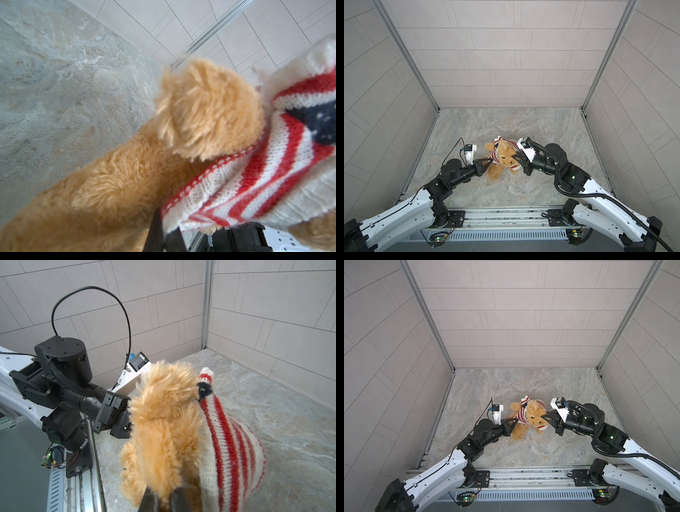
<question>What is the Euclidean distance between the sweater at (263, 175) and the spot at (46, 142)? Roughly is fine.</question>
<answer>28 cm</answer>
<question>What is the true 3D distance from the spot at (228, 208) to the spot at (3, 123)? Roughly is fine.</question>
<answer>28 cm</answer>
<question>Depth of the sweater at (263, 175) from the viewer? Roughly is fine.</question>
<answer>6 cm</answer>
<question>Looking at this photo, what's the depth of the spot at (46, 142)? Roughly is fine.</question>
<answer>21 cm</answer>
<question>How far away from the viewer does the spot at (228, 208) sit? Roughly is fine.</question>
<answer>8 cm</answer>
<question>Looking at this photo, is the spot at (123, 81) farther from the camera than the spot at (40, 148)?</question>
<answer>yes</answer>
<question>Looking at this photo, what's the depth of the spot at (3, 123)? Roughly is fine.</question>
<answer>19 cm</answer>
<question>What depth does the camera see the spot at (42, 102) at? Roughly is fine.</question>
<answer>24 cm</answer>
